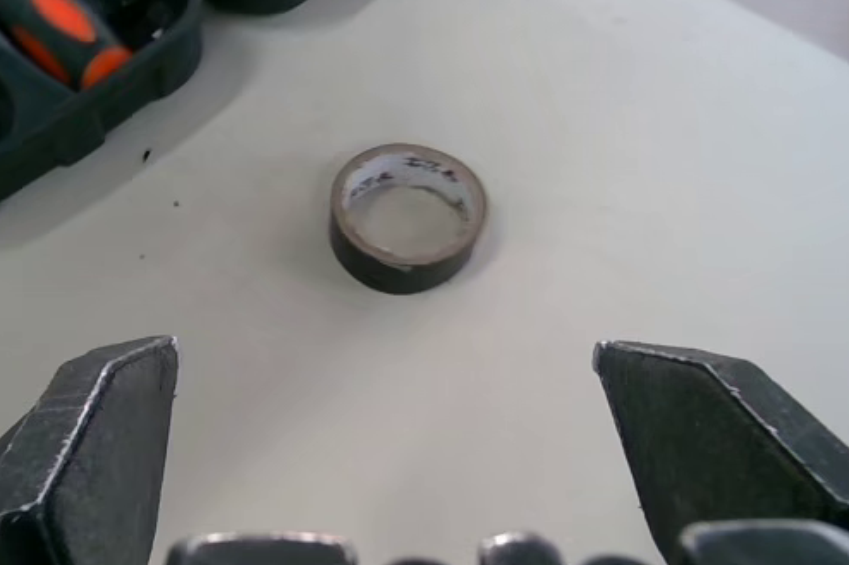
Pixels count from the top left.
Q: For a two-finger grasp, how wide is the tape roll seen at [396, 164]?
A: 4.8 centimetres
Q: Please give distance of the orange-and-black screwdriver seen at [52, 24] from the tape roll seen at [396, 164].
A: 12.8 centimetres
Q: What's the depth to the orange-and-black screwdriver seen at [52, 24]?
A: 23.3 centimetres
